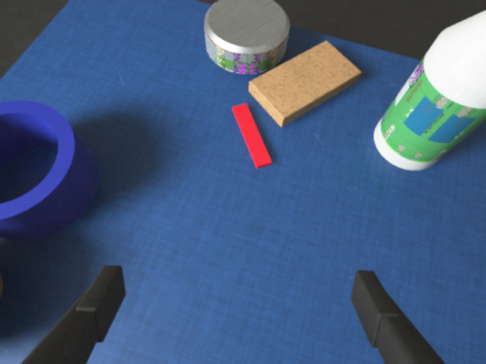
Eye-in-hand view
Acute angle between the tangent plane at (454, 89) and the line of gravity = 0°
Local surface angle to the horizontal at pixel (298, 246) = 0°
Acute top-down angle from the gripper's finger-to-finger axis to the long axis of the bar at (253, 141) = 70°
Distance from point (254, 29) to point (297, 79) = 6.3 centimetres
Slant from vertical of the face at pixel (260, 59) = 0°
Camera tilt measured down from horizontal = 65°
